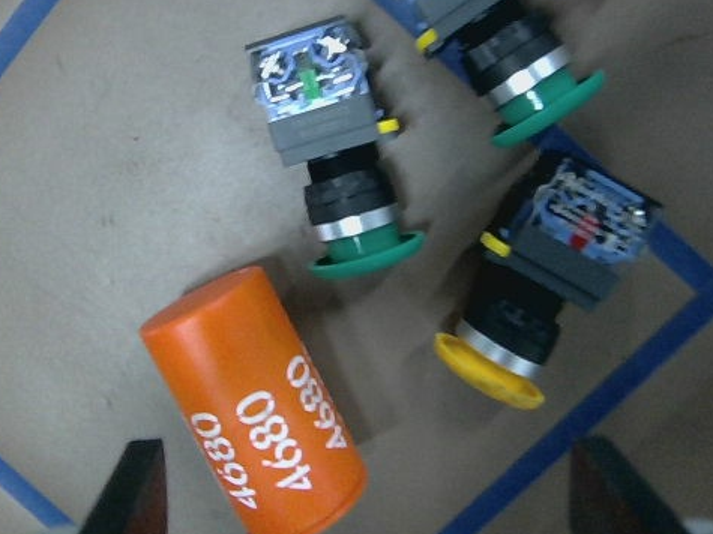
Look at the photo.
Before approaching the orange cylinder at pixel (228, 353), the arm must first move 4 centimetres to the left and 1 centimetre up.
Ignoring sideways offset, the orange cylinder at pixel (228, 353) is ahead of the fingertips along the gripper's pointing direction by 5 centimetres.
